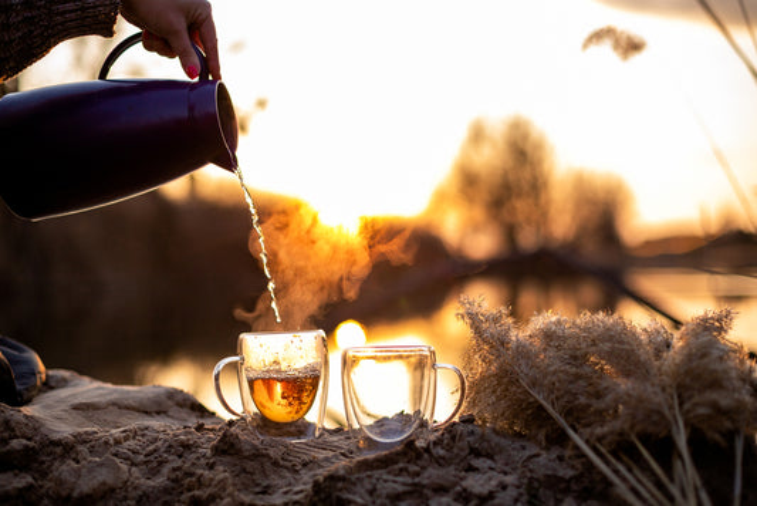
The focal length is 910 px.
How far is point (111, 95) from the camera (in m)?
0.923
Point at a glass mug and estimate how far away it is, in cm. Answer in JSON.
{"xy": [392, 390], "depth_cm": 83.0}
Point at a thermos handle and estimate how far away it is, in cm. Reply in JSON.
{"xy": [132, 43], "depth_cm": 98.6}
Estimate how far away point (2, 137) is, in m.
0.906
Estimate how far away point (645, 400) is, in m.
0.718
